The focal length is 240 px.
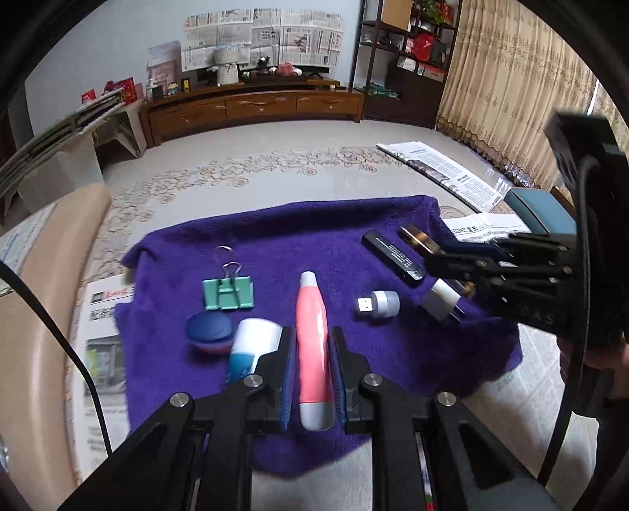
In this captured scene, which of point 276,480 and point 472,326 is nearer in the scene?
point 276,480

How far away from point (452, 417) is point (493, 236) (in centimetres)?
37.2

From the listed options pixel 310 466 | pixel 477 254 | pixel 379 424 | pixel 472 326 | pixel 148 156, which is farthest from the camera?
pixel 148 156

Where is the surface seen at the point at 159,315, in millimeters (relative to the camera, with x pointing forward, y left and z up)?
(177, 131, -36)

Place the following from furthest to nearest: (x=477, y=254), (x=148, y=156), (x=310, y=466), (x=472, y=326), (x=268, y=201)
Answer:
1. (x=148, y=156)
2. (x=268, y=201)
3. (x=472, y=326)
4. (x=477, y=254)
5. (x=310, y=466)

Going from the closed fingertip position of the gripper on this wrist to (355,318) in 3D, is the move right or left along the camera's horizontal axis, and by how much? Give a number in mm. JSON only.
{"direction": "right", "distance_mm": 39}

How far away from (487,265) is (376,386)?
4.34 inches

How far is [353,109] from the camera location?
175.4cm

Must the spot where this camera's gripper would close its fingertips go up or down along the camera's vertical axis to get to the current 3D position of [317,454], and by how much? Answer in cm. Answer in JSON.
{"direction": "down", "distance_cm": 7.5}

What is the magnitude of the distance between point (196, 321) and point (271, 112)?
76.97 inches

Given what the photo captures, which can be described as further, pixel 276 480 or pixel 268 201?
pixel 268 201

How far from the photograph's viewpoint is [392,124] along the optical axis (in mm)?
2008

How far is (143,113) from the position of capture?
117.3cm

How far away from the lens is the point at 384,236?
0.270m

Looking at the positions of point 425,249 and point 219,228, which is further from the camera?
point 219,228

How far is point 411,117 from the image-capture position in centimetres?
202.4

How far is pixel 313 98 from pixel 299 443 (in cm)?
212.0

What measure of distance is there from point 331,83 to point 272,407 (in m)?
2.160

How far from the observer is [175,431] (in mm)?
49

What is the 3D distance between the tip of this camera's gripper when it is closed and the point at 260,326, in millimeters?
43

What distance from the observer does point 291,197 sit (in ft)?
1.044

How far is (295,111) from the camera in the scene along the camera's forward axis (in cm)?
164.1

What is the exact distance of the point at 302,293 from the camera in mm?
133

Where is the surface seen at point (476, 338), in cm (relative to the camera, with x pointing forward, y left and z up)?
(19.0, -16.0, -6.2)

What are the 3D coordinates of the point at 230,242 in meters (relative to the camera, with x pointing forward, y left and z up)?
(0.240, 0.084, 0.032)

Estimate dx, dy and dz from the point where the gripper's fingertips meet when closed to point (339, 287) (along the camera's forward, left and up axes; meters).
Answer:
(0.093, -0.027, 0.022)

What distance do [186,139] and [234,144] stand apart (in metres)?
0.482
